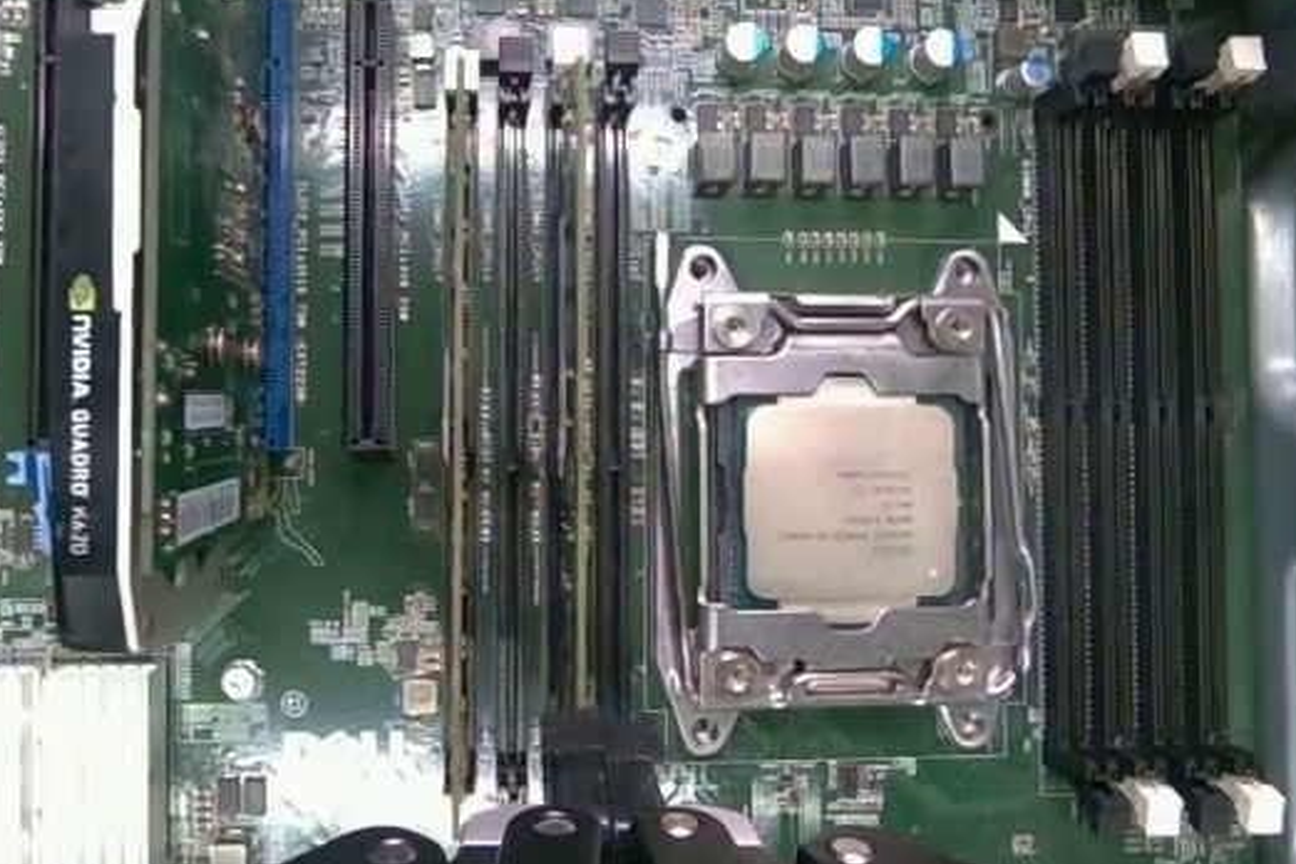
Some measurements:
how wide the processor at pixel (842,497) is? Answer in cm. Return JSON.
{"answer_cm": 4.4}
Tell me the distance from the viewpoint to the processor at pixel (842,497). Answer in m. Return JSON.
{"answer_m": 0.196}
